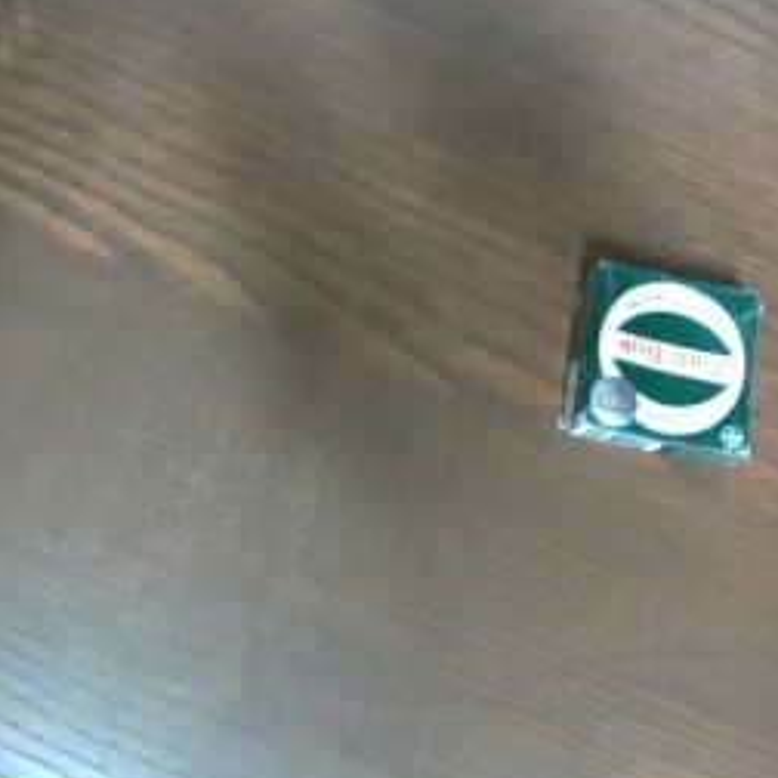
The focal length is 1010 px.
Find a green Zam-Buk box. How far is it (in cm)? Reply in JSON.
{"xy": [665, 328], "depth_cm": 36.7}
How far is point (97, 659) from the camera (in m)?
0.34
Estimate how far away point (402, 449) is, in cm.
37.1
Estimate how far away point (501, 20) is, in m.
0.43
